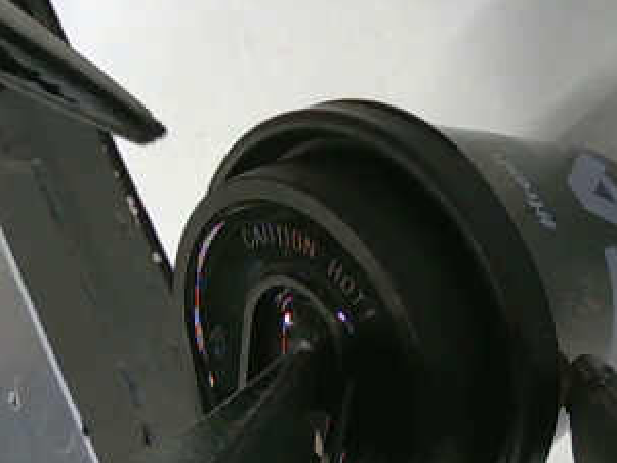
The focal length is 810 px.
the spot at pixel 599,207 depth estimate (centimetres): 16.3
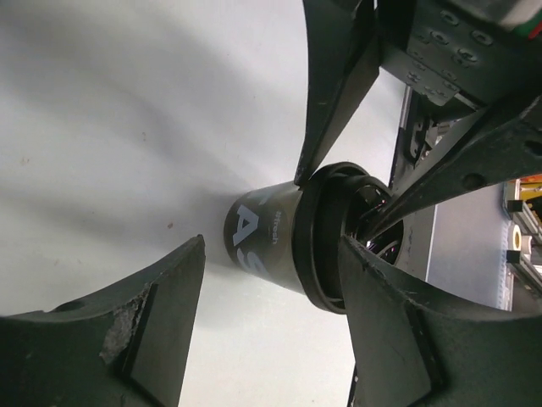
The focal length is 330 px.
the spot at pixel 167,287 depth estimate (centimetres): 9.8
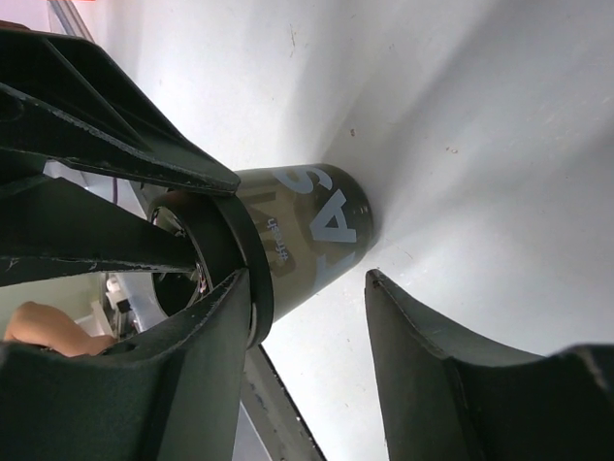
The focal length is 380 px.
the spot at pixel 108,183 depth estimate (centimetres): 73.0
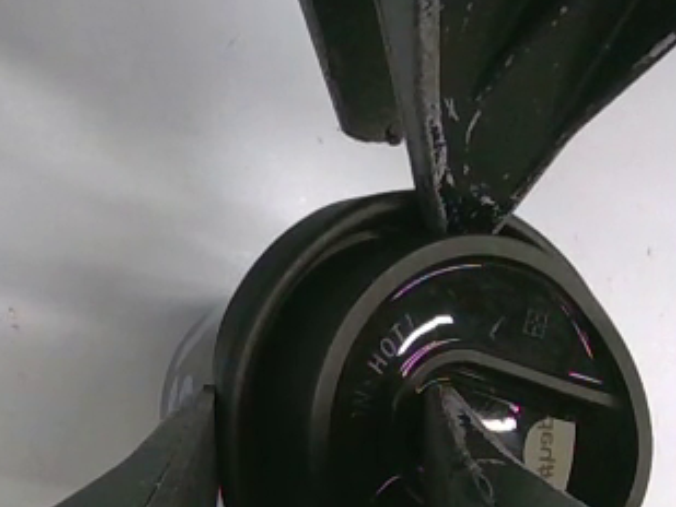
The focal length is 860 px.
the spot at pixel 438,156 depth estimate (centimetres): 14.7
